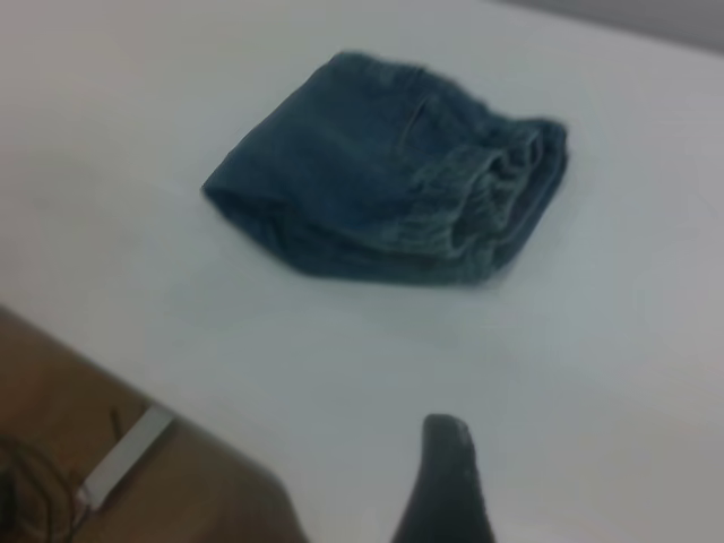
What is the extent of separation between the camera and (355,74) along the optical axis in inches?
26.38

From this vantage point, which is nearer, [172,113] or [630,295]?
[630,295]

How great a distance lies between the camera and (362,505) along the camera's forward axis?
1.432 ft

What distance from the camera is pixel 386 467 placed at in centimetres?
44.8

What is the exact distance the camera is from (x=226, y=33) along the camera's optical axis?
2.601 feet

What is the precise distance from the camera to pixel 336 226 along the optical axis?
0.552 meters

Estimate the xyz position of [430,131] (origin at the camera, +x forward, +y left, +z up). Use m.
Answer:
(0.611, -0.066, 0.130)

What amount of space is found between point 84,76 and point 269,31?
0.211 meters

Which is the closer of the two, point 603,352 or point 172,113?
point 603,352

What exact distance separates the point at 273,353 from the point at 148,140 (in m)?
0.298

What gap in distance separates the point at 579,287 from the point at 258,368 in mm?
248

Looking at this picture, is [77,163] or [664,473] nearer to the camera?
[664,473]

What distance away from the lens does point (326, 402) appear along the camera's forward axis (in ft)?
1.574

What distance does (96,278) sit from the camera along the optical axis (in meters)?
0.579

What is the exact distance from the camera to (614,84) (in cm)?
66.9

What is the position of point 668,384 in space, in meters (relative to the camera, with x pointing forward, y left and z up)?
(0.466, -0.209, -0.071)

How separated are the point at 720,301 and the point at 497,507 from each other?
8.93 inches

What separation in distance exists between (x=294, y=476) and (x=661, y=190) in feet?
1.235

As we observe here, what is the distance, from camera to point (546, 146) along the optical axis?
0.596 metres

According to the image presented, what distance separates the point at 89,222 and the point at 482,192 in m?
0.347

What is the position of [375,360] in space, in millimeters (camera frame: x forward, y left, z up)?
(502, -14, -60)
